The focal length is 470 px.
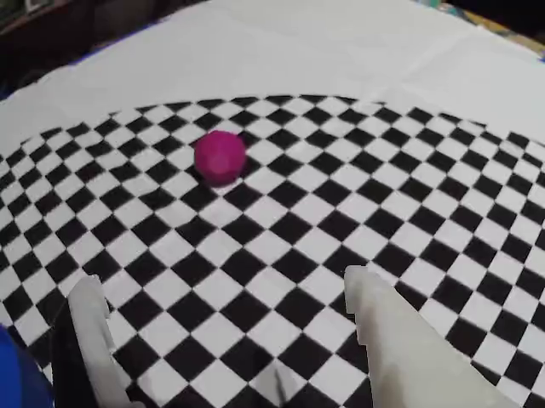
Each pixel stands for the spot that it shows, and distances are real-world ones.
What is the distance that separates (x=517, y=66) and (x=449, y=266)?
0.316m

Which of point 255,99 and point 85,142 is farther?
point 255,99

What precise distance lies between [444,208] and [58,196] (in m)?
0.264

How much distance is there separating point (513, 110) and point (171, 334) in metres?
0.347

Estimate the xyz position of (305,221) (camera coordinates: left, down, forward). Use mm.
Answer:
(1, 13, 282)

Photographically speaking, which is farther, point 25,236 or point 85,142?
point 85,142

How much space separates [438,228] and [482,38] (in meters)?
0.340

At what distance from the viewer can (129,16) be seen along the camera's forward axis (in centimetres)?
113.2

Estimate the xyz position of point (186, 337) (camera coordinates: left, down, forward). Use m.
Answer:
(0.060, 0.070, 0.221)

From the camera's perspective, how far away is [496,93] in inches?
16.07

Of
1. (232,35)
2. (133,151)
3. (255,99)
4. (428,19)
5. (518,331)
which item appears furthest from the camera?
(428,19)

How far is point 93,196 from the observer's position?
286 mm

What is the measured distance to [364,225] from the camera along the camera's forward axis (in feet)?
0.923

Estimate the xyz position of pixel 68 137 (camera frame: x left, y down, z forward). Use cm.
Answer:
(19.5, -5.2, 33.5)

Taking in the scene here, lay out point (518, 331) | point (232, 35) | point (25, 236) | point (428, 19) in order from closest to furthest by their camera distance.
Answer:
point (518, 331), point (25, 236), point (232, 35), point (428, 19)

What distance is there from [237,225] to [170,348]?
90 mm

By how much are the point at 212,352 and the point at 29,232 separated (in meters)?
0.157

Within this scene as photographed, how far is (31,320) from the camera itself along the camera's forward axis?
215 mm

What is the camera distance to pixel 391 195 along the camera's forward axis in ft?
0.988

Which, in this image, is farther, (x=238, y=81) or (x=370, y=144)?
(x=238, y=81)

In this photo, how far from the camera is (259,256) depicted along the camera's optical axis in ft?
0.858

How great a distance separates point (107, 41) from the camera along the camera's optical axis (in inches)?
43.91

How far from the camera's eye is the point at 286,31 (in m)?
0.479
